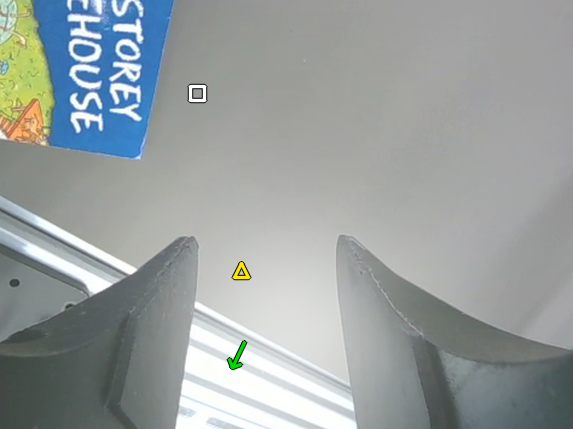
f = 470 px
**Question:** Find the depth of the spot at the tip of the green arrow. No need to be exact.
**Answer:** 416 mm

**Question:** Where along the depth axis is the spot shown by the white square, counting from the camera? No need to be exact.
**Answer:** 301 mm

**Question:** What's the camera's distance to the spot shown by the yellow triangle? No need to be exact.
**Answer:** 374 mm

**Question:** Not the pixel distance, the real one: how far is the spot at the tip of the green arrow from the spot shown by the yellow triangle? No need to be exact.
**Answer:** 99 mm

